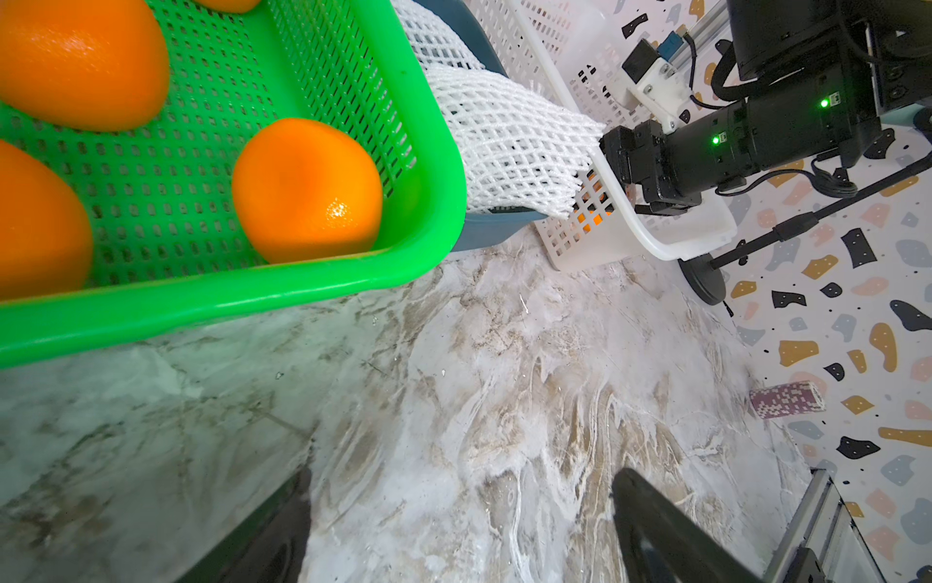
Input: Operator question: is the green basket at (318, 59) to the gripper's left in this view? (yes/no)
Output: yes
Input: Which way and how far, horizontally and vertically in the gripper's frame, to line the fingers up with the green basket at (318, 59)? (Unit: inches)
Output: left 4 in and up 5 in
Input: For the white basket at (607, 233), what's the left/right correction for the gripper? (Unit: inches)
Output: right 5 in
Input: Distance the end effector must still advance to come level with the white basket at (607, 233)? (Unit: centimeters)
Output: 20 cm
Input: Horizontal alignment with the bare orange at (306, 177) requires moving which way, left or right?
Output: left
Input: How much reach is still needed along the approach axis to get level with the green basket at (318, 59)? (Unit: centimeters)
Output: 19 cm
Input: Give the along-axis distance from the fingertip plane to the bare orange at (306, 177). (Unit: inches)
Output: 4 in
